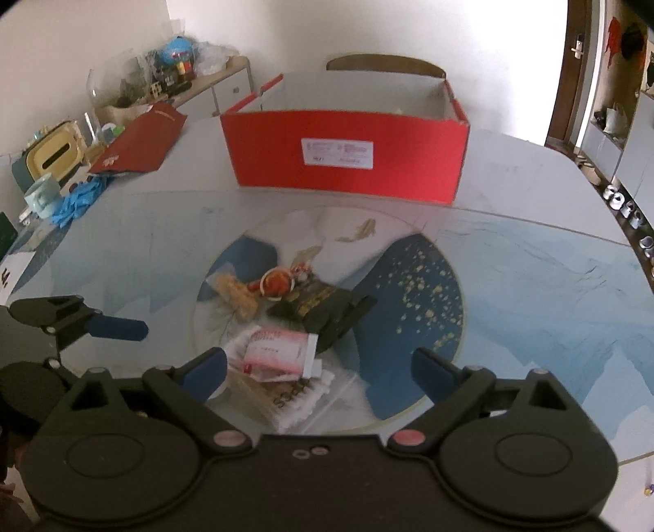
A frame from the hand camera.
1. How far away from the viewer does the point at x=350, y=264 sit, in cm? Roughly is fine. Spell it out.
twenty-eight centimetres
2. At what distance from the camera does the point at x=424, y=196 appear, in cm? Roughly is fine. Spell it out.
thirty-three centimetres
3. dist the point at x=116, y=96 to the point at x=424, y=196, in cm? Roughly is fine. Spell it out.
ninety-nine centimetres
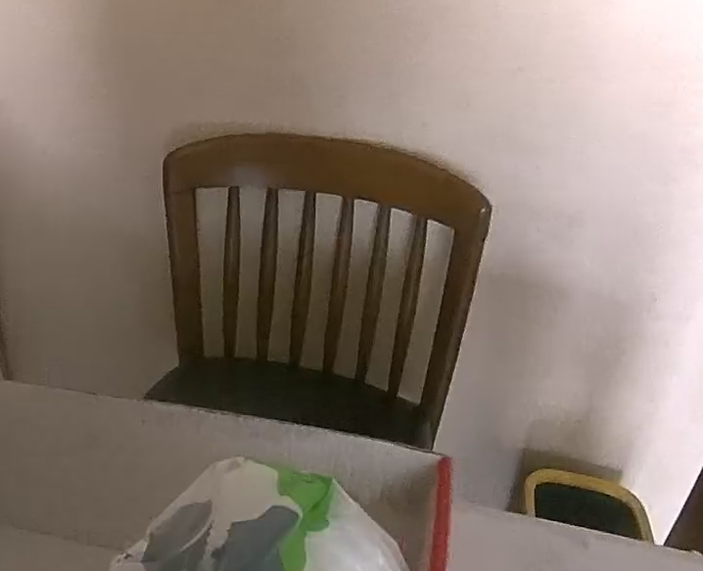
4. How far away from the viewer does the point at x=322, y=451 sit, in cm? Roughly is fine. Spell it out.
thirty-two centimetres
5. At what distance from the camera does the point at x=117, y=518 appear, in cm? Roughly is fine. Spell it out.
thirty-five centimetres
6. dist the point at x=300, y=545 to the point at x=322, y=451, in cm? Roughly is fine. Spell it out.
eighteen centimetres
